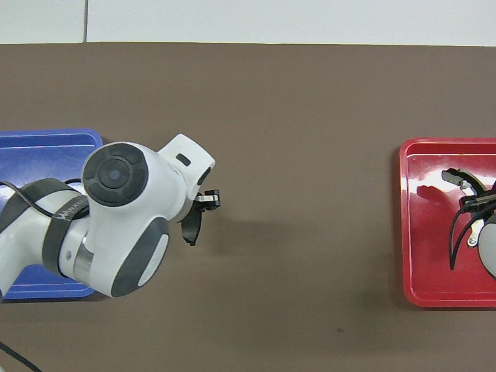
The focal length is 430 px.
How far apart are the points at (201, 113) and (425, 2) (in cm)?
53.9
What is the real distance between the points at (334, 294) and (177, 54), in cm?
59.1
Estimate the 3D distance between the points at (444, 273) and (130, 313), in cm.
62.6
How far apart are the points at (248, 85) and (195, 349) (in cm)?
55.0
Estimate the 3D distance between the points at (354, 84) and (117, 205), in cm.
63.0
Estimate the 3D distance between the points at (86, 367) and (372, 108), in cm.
76.9
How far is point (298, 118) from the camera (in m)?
0.885
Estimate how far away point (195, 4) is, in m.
0.916
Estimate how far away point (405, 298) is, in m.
0.841
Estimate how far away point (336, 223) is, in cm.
85.7
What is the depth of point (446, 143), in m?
0.849
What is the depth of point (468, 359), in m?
0.822
